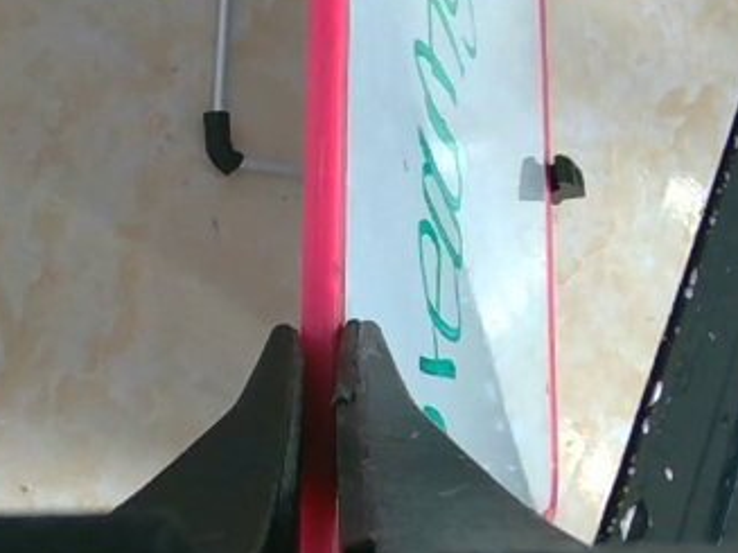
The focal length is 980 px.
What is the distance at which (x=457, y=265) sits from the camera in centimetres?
23.9

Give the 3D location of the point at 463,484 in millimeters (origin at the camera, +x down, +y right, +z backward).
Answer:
(18, 8, -88)

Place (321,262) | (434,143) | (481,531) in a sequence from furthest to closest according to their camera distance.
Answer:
(434,143) > (321,262) > (481,531)

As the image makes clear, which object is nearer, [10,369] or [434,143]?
[434,143]

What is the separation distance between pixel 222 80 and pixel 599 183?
206mm

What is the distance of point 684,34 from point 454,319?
374 mm

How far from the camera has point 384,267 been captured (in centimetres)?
17.5

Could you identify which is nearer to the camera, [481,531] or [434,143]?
[481,531]

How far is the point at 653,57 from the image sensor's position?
530 mm

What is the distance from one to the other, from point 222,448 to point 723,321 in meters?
0.475

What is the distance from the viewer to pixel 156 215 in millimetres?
378

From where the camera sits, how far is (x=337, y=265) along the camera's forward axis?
0.487 feet

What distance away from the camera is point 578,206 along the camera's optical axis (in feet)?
1.603

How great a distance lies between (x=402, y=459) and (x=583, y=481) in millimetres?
395

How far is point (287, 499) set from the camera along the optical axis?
0.274 ft

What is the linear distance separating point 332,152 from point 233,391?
0.246m

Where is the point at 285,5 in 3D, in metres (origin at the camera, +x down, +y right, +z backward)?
(-0.118, -0.037, -0.418)

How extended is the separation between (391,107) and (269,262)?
0.222 m

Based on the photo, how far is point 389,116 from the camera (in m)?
0.181

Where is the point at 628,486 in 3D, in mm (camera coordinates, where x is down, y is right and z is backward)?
(100, 124, -480)

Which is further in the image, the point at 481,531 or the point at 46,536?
the point at 481,531

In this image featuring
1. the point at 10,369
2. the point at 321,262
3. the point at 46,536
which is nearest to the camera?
the point at 46,536

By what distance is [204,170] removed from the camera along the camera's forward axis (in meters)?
0.390
